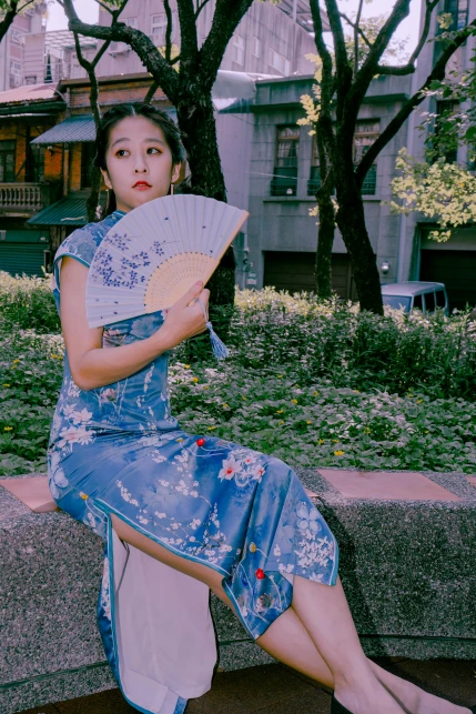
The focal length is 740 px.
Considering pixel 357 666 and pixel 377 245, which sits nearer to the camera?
pixel 357 666

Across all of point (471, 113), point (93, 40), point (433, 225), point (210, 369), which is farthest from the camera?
point (93, 40)

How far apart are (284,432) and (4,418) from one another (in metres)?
1.47

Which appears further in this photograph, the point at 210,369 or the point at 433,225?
the point at 433,225

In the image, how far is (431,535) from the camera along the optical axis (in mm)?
2357

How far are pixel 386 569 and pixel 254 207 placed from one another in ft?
66.8

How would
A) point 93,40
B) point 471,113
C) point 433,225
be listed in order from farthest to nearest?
1. point 93,40
2. point 433,225
3. point 471,113

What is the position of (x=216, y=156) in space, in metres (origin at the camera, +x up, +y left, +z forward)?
(1.97, 0.21, 7.27)

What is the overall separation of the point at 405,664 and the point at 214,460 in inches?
42.4

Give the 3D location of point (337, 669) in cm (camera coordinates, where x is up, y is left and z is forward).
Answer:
(-73, -23, 174)

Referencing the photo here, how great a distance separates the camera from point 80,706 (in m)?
2.07

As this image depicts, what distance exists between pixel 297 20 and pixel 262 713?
98.5 ft

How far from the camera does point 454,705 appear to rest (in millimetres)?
1822

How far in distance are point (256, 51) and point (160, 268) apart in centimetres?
2593

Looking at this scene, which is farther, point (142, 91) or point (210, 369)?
point (142, 91)

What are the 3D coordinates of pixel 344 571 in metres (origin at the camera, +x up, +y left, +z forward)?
(-0.67, -0.34, 2.33)

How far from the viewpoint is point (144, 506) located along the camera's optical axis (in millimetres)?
1816

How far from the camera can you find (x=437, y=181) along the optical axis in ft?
39.8

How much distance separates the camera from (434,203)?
13.0 metres

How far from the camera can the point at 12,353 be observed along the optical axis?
6.00 metres

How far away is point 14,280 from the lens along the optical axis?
12.6m

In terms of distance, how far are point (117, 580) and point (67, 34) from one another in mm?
30137

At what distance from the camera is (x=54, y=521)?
2.01 meters
